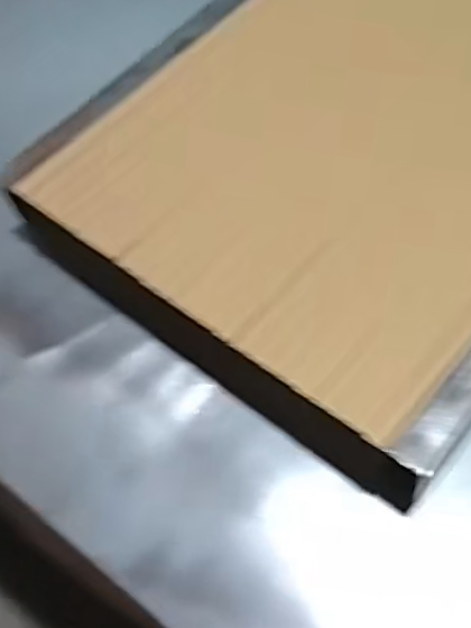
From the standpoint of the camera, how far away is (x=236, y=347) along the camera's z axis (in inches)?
24.65

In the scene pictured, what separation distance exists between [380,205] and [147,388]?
30.3 cm

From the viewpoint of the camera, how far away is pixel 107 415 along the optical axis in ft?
2.281

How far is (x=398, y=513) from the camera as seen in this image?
0.595m

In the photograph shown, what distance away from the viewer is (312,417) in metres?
0.646

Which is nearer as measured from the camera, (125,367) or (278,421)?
(278,421)

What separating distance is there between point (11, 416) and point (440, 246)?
1.519 ft

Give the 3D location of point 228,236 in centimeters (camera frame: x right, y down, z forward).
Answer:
(-0.4, -7.4, 72.2)

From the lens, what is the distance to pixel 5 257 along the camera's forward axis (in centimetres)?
85.8

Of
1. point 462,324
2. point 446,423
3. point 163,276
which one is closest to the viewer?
point 446,423

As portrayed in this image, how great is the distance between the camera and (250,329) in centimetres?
64.0

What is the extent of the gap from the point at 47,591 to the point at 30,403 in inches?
42.07

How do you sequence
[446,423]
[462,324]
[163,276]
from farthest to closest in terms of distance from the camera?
[163,276] > [462,324] > [446,423]

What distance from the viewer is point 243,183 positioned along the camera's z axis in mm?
751

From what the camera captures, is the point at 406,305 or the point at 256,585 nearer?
the point at 256,585

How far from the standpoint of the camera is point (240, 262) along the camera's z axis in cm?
70.1

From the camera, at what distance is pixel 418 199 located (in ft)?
2.305

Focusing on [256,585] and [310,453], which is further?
[310,453]

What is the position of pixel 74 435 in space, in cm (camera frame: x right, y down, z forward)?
(-15.9, 12.5, 68.8)

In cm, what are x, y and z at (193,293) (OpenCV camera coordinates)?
(-3.8, -1.6, 67.3)

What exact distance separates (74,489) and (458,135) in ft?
1.750

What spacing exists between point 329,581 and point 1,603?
1307 millimetres

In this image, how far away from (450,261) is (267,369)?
0.705ft
